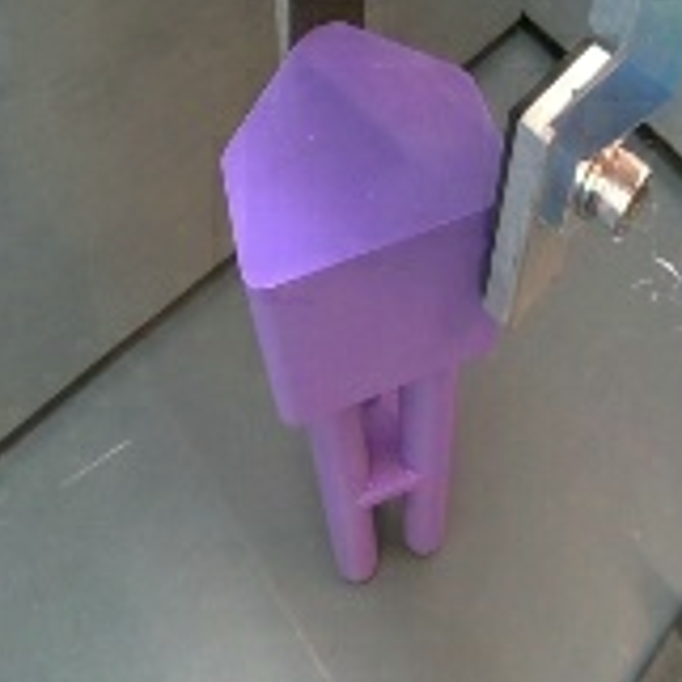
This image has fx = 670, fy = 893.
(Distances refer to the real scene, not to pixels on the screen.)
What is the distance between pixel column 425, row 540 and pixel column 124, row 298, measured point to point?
Close to 145 mm.
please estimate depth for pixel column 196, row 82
Close to 285 mm.
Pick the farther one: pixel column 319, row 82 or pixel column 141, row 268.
I think pixel column 141, row 268.
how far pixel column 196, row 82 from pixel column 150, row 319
The distance is about 79 mm.
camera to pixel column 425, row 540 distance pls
Looks like 245 mm.
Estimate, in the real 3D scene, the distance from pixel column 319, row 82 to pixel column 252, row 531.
Looks like 142 mm.
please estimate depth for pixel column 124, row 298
284 mm, roughly.
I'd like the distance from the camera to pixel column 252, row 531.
259 mm.
